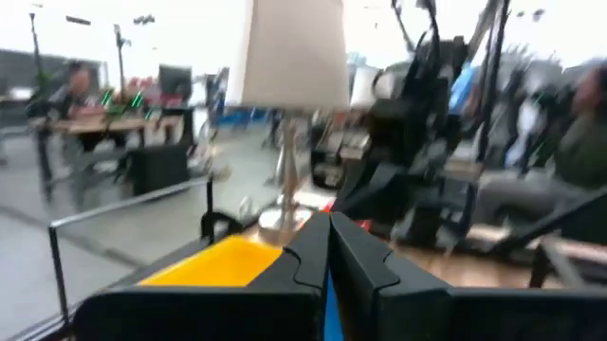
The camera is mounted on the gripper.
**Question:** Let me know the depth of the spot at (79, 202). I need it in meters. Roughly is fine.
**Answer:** 3.20 meters

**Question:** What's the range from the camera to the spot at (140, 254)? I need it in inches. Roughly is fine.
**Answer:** 90 inches

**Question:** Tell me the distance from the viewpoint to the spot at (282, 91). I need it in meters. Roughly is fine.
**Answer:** 0.53 meters

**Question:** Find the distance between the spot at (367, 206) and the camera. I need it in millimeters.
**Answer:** 317 millimeters

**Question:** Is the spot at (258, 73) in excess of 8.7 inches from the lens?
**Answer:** yes

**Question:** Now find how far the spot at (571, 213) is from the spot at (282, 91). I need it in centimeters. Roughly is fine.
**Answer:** 55 centimeters

